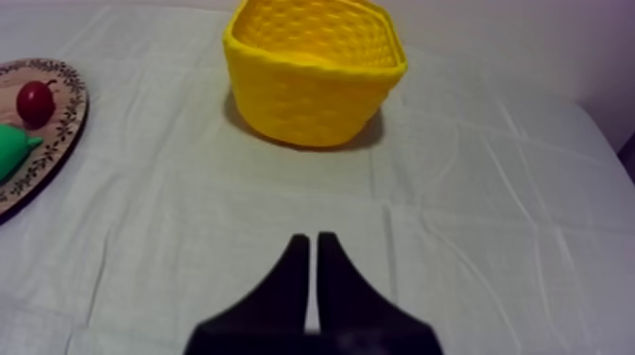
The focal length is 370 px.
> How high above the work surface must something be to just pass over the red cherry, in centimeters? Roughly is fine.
5 centimeters
